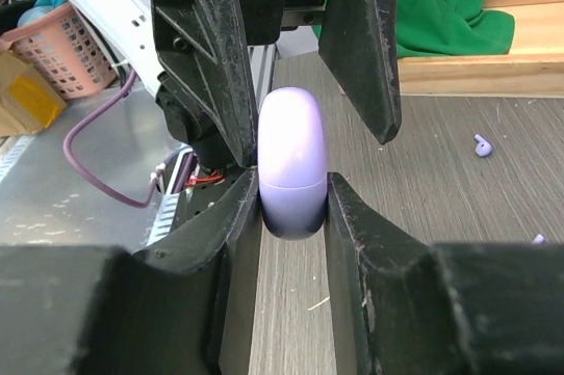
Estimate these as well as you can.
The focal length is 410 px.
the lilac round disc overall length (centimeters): 4.6
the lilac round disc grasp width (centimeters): 2.0
